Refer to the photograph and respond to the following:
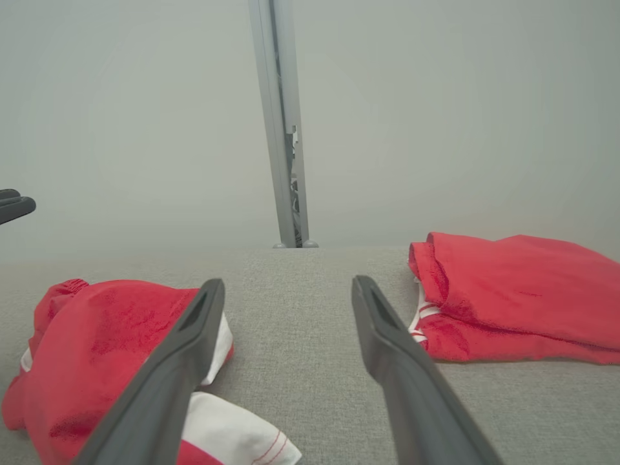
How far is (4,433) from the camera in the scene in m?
0.195

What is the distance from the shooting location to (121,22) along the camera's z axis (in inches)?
23.92

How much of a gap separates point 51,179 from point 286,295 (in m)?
0.759

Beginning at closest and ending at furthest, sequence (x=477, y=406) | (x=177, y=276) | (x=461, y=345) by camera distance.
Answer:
(x=477, y=406)
(x=461, y=345)
(x=177, y=276)

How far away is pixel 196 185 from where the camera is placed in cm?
73.1

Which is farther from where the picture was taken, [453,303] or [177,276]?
[177,276]

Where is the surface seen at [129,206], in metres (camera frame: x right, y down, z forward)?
(-0.448, -0.064, 0.760)

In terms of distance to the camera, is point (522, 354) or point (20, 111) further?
point (20, 111)

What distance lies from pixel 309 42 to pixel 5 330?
2.106ft

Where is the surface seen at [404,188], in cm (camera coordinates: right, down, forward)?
(20.2, -9.4, 71.4)

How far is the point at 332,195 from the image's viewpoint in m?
0.733

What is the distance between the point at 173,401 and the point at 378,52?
680 millimetres

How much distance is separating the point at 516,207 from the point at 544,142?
5.34 inches

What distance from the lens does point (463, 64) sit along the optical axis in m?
0.616

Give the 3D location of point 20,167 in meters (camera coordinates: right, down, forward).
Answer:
(-0.714, -0.163, 0.729)

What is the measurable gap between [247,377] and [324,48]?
0.597 metres

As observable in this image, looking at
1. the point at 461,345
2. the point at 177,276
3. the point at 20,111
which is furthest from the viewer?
the point at 20,111

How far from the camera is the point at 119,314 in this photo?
19.8 centimetres

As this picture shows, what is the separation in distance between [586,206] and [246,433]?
838mm

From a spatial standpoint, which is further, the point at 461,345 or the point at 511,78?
the point at 511,78

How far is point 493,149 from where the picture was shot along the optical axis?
0.673 meters

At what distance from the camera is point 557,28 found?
1.920 ft

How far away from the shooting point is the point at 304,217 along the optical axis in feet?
2.498
